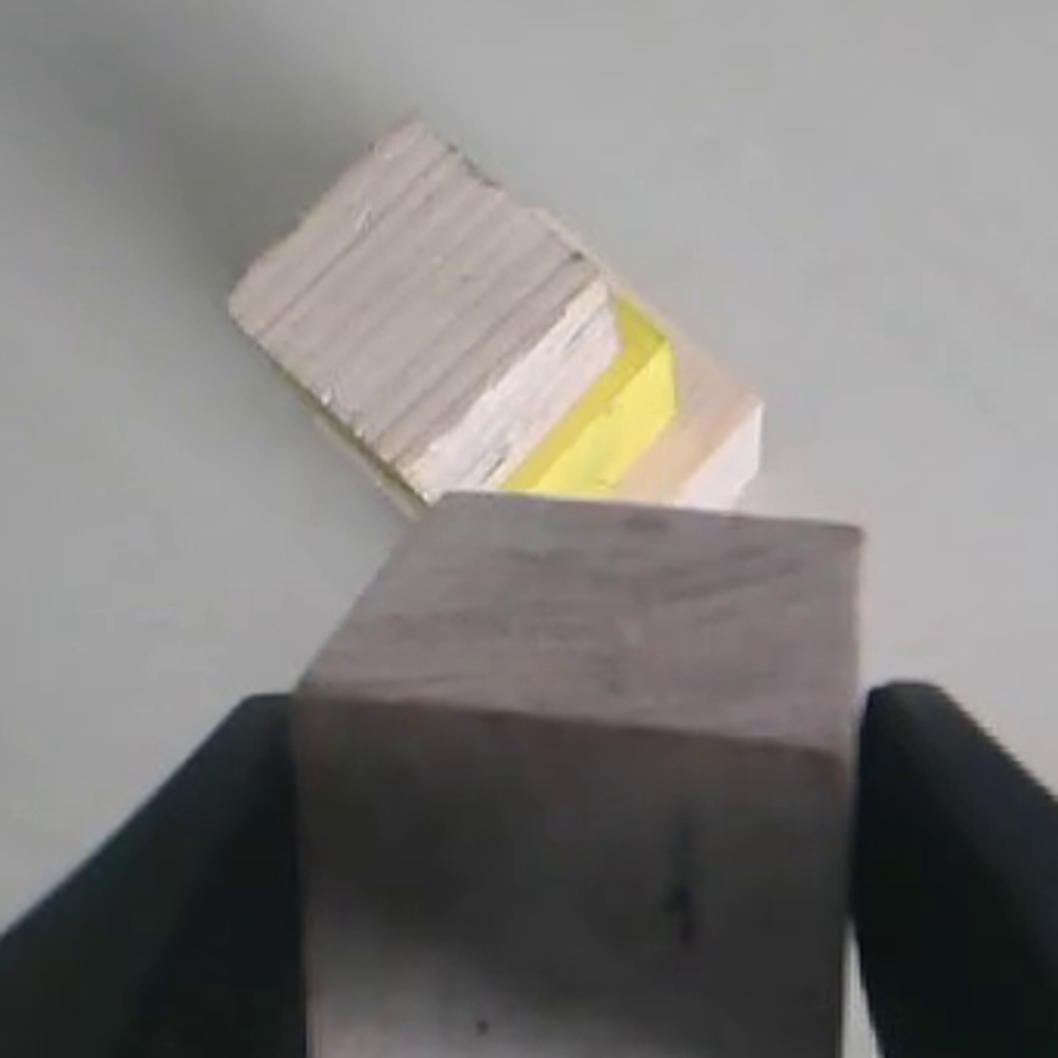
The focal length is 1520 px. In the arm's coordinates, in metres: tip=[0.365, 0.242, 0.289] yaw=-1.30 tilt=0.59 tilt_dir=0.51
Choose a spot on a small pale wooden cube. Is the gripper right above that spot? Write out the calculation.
Small pale wooden cube: pixel (570, 725)
Where the gripper would land: (590, 808)
Offset right in the picture: about 0.002 m
Offset up in the picture: about 0.007 m
Picture right, in the arm's axes = (cos(yaw), sin(yaw)) = (cos(-1.30), sin(-1.30)) = (0.267, -0.964)
Picture up, in the arm's axes = (-sin(yaw), cos(yaw)) = (0.964, 0.267)
Move = offset right * picture right + offset up * picture up = 0.002 * (0.267, -0.964) + 0.007 * (0.964, 0.267) = (0.007, 0.000) m
New position = tip + move = (0.365, 0.242) + (0.007, 0.000) = (0.372, 0.242) m
Distance to move = sqrt(0.007^2 + 0.000^2) = 0.007 m
Lined up (within 0.02 m)? 0.007 < 0.02, so yes
